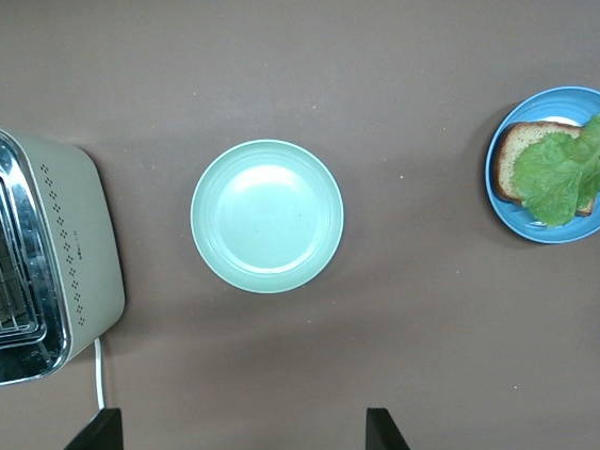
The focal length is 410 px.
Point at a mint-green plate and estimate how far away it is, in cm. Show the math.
Position in the image: (266, 210)
Endpoints: (191, 216), (343, 216)
Apparent size = 343 - 191 = 152 px
True size ≈ 20.0 cm
Depth = focal length × true size / apparent size = 410 × 20.0 / 152 = 53.9 cm
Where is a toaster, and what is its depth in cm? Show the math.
Position in the image: (18, 197)
Endpoints: (26, 135), (26, 380)
Apparent size = 380 - 135 = 245 px
True size ≈ 23.9 cm
Depth = focal length × true size / apparent size = 410 × 23.9 / 245 = 40.0 cm
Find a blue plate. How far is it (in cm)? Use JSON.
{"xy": [572, 106], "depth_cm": 53.7}
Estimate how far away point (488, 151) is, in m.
0.537
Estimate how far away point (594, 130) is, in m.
0.506
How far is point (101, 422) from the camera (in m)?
0.136
